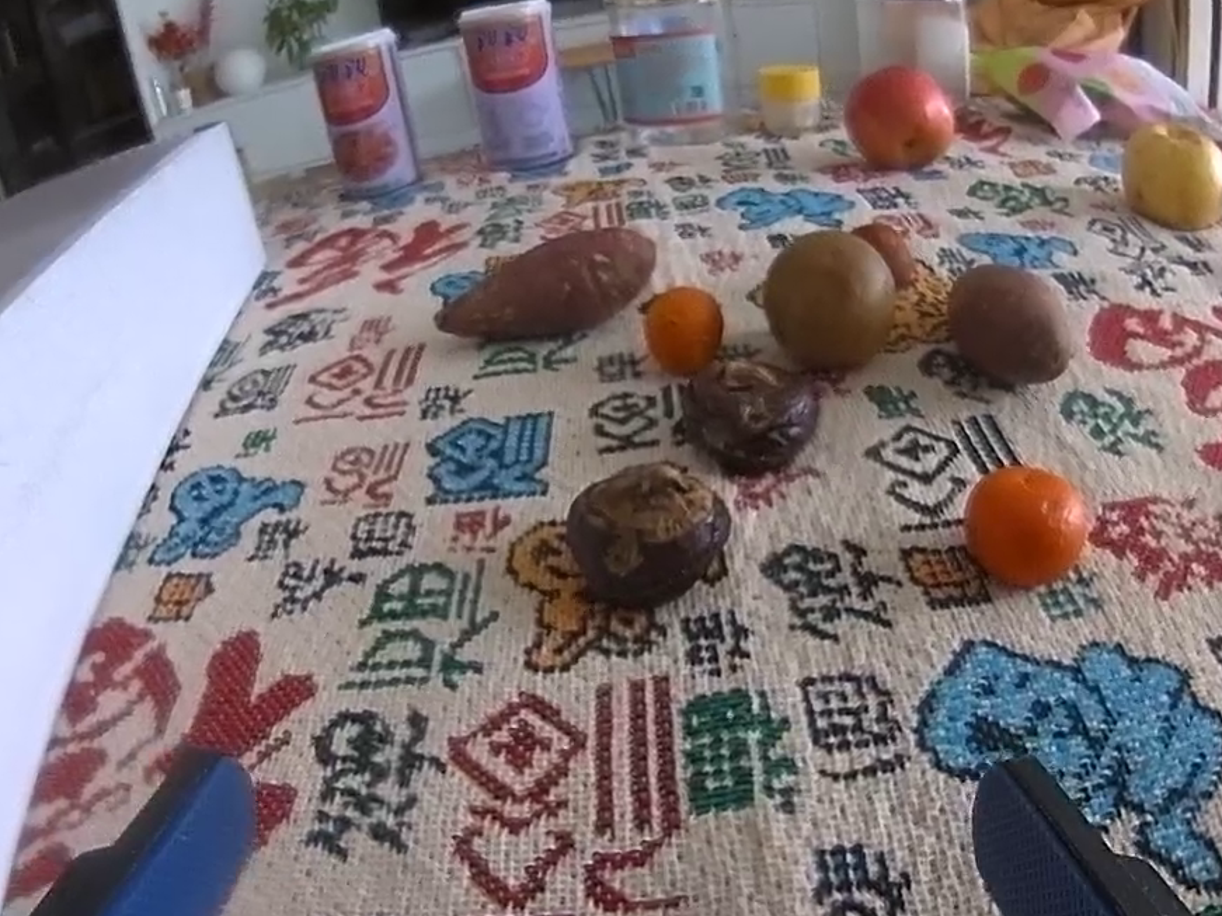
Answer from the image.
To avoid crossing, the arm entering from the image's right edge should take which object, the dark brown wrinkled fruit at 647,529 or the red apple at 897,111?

the red apple

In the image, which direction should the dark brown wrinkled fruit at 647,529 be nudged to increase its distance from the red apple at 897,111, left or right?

left

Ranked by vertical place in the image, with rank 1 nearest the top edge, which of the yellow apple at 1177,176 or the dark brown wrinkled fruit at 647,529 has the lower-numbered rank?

the yellow apple

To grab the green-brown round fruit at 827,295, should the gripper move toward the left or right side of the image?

right

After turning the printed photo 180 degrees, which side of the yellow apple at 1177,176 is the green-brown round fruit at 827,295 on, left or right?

right

